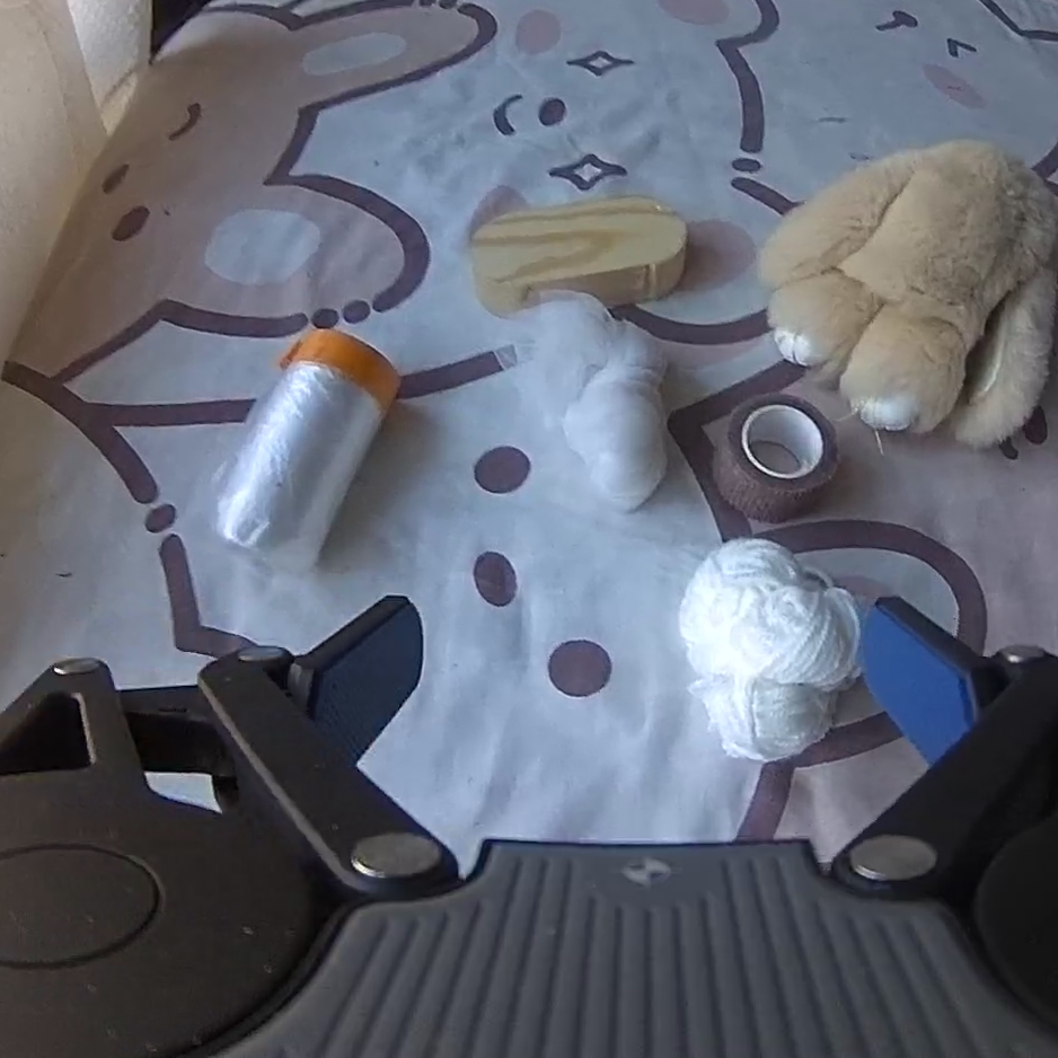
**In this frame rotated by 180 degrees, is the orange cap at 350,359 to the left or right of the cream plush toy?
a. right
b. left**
a

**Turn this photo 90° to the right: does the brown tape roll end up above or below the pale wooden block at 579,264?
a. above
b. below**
b

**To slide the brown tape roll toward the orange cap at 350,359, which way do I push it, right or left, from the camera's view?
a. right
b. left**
b

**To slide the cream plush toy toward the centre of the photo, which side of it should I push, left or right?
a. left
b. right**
b

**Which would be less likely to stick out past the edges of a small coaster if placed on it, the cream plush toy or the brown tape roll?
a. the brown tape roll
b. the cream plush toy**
a

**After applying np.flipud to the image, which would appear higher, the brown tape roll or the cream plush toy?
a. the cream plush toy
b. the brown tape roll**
b

